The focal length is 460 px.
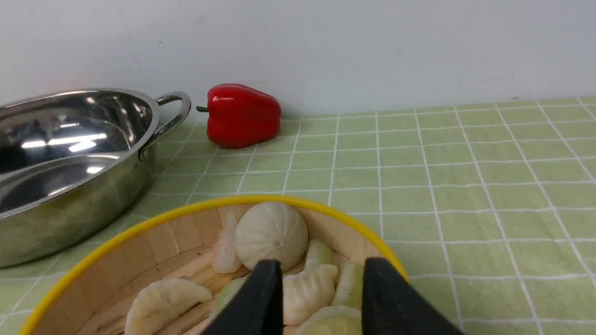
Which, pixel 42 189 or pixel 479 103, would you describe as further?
pixel 479 103

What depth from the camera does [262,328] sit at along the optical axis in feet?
0.273

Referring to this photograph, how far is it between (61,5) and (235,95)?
238mm

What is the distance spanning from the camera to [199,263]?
13.65 inches

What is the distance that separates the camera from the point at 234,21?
0.542m

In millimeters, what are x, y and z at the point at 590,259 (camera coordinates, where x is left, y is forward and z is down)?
(-210, 328, 67)

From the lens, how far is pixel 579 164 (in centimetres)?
42.9

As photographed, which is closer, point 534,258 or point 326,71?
point 534,258

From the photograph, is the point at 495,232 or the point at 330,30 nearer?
the point at 495,232

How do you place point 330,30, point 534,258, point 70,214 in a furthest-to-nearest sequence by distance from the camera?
point 330,30 > point 70,214 > point 534,258

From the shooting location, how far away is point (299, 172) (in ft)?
1.583

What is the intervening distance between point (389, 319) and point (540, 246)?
0.309 m

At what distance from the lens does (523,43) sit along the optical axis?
0.519 m

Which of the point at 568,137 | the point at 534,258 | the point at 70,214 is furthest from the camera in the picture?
the point at 568,137

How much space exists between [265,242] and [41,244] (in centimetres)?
20.1

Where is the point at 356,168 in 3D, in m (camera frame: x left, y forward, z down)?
(-0.061, 0.473, 0.001)

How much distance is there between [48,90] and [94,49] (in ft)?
0.326

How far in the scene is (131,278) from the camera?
334 millimetres

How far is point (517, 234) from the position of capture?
1.184 feet

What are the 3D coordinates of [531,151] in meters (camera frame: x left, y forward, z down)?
(-0.233, 0.458, -0.016)

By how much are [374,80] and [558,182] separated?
0.240 meters

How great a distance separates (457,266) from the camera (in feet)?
1.113
